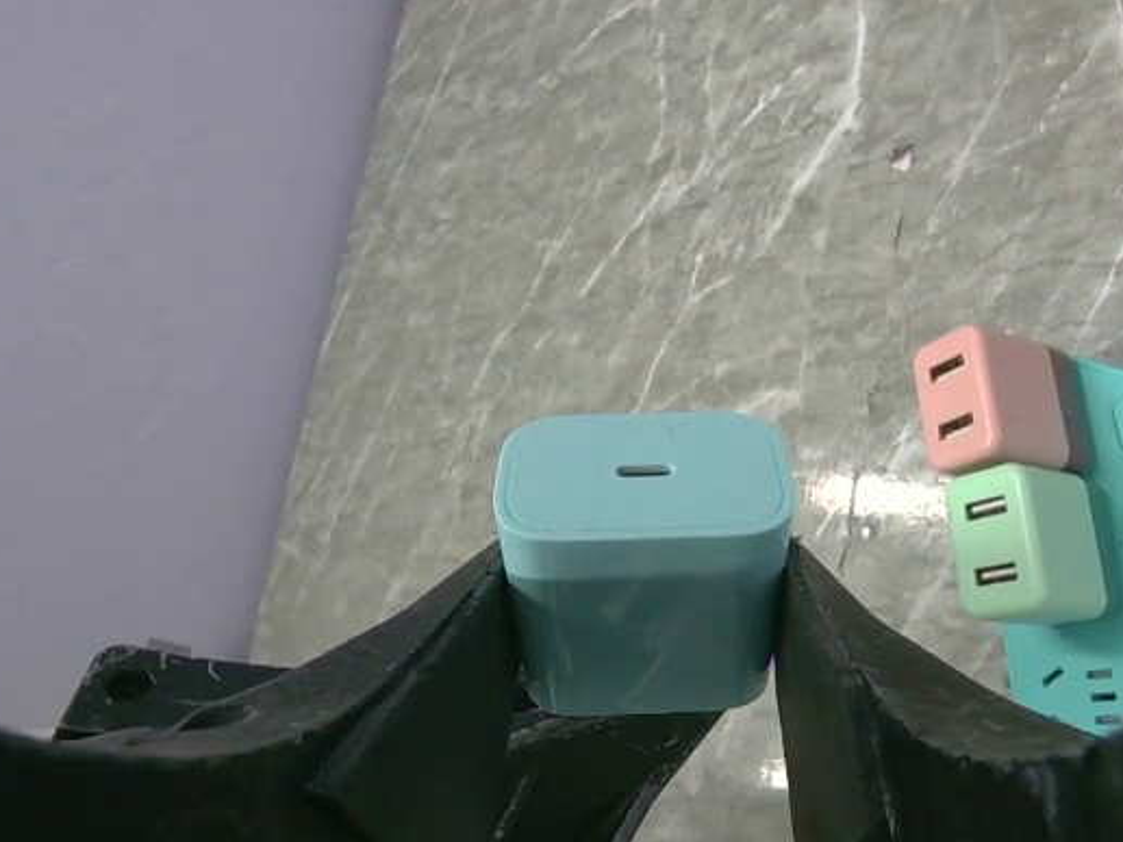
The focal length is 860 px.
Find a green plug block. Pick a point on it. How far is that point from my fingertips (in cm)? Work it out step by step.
Where the fingertips would meet: at (645, 564), depth ≈ 14.9 cm
Green plug block: at (1024, 543), depth ≈ 21.9 cm
Forward = object depth - fingertip depth = 21.9 - 14.9 = 7.0 cm
Right of the fingertips ≈ 9.5 cm
Down from the fingertips ≈ 0.4 cm
Total distance = √(forward² + right² + down²) = √(7.0² + 9.5² + 0.4²) = 11.8 cm
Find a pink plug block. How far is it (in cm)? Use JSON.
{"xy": [991, 396], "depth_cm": 23.3}
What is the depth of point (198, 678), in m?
0.168
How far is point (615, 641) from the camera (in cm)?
13.2
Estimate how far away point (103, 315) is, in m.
0.625
